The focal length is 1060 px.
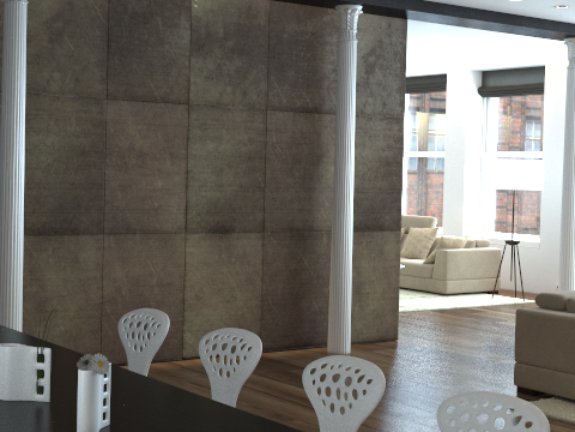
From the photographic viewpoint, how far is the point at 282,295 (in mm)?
8897

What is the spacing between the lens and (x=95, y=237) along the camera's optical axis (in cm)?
782

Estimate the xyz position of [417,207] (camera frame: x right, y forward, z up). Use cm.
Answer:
(197, 1624, 14)

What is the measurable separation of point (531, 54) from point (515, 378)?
6.39 m

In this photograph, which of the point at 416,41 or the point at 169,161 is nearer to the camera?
the point at 169,161

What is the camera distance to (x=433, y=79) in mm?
15898

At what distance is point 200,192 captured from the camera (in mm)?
8361

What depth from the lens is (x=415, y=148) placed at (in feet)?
53.6

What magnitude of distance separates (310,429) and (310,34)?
3.86 m

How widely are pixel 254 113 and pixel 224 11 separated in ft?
2.81

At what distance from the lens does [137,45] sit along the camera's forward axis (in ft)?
26.1

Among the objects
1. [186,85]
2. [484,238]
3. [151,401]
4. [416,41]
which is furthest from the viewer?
[484,238]

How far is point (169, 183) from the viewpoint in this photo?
26.8 feet

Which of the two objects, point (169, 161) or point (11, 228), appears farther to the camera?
point (169, 161)

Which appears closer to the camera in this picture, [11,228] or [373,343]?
[11,228]

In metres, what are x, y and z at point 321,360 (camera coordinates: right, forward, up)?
(0.13, 3.96, -0.53)

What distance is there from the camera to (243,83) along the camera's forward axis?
337 inches

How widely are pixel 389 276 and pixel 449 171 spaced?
5.91 m

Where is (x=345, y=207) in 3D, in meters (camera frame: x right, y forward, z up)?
(0.48, 8.88, 0.08)

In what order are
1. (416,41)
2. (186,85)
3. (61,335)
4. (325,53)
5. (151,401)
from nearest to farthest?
1. (151,401)
2. (61,335)
3. (186,85)
4. (325,53)
5. (416,41)

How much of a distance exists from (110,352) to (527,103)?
8.47 meters

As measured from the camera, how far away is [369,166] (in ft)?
30.9

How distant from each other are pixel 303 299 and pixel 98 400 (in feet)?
19.8
